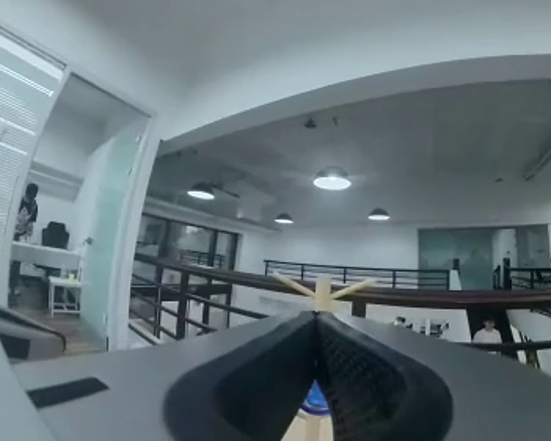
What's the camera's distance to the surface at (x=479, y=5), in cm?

77.0 cm or so.

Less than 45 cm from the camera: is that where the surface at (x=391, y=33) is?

no

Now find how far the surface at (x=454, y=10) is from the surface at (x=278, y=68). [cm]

Somewhere around 130.7 cm.

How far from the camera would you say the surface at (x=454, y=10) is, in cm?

Approximately 86.9 cm.

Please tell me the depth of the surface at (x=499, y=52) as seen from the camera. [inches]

27.4 in or so.

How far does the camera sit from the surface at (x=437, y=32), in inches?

I'd say 36.3 in.

